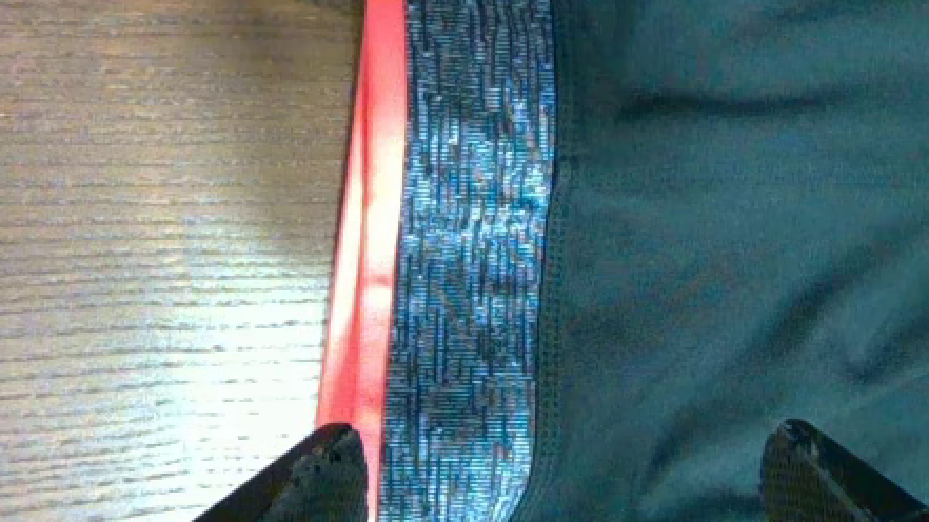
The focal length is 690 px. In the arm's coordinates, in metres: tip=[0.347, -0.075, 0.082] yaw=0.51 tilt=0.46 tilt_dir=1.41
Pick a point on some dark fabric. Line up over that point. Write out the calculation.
Dark fabric: at (892, 238)
Going straight down, the gripper lands at: (464, 307)
Offset right in the picture: about 0.136 m
Offset up in the picture: about 0.014 m
Picture right, in the arm's axes = (cos(yaw), sin(yaw)) = (cos(0.51), sin(0.51)) = (0.873, 0.488)
Picture up, in the arm's axes = (-sin(yaw), cos(yaw)) = (-0.488, 0.873)
Move = offset right * picture right + offset up * picture up = 0.136 * (0.873, 0.488) + 0.014 * (-0.488, 0.873) = (0.112, 0.079) m
New position = tip + move = (0.347, -0.075) + (0.112, 0.079) = (0.459, 0.004) m
Length of the move = sqrt(0.112^2 + 0.079^2) = 0.137 m
Lined up already (within 0.02 m)? 0.137 >= 0.02, so no
